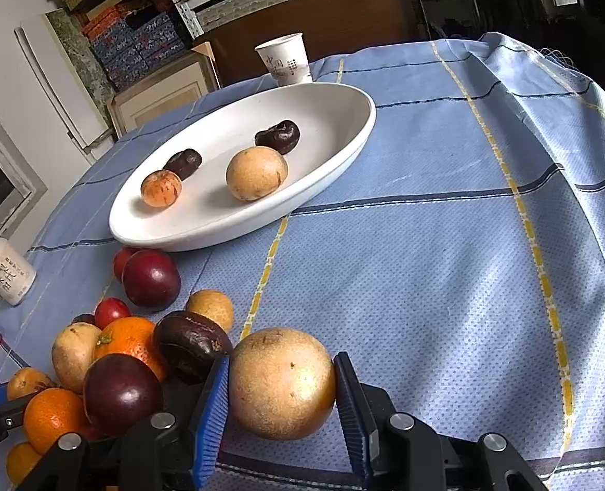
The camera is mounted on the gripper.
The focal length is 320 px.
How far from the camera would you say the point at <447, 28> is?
Approximately 860 millimeters
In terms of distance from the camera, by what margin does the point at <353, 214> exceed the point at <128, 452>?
Approximately 150 millimeters
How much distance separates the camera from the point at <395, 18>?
Approximately 949 millimeters
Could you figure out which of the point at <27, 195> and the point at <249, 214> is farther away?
The point at <27, 195>
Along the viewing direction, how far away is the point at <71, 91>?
Approximately 1161 millimeters
